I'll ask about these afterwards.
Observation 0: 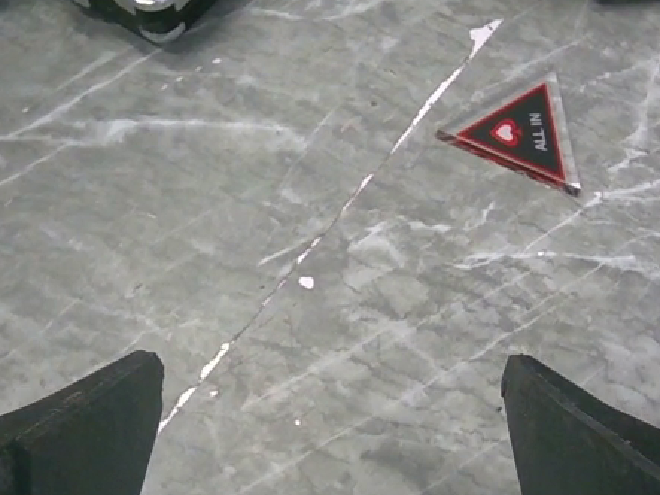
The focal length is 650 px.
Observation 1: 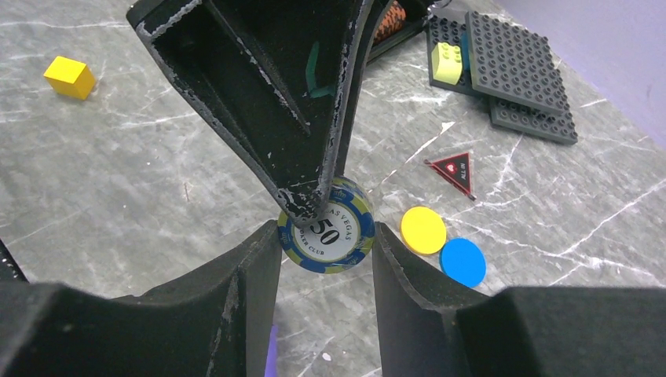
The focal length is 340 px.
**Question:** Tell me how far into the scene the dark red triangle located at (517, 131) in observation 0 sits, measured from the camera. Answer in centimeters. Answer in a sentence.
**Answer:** It's 30.9 cm away.

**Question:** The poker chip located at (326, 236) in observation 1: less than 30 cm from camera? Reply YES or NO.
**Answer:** YES.

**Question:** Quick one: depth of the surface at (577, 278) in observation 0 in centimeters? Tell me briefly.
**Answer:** About 28.2 cm from the camera.

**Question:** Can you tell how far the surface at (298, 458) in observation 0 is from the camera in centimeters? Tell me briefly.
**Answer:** 25.3 cm, roughly.

